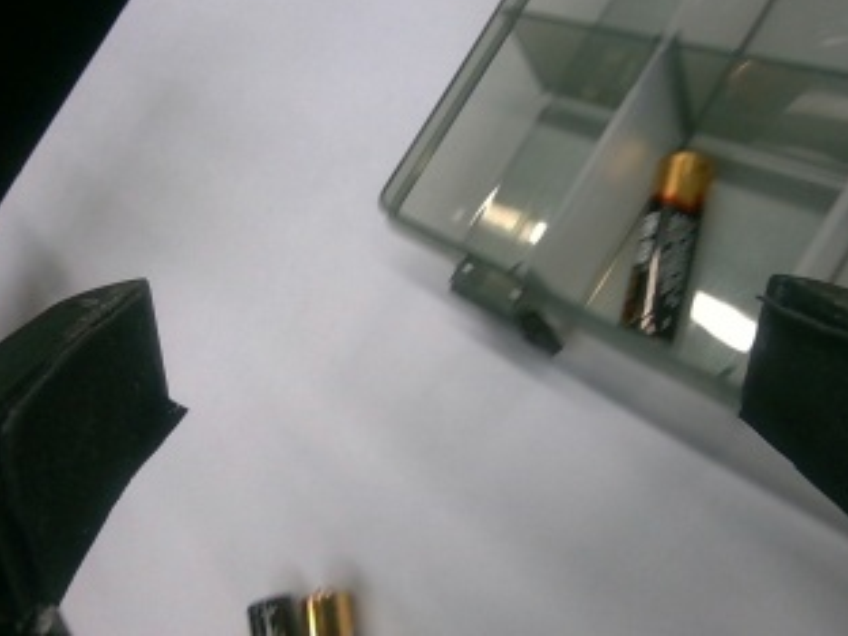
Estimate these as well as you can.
* **object width the gold-topped battery at (683, 169):** 1.2 cm.
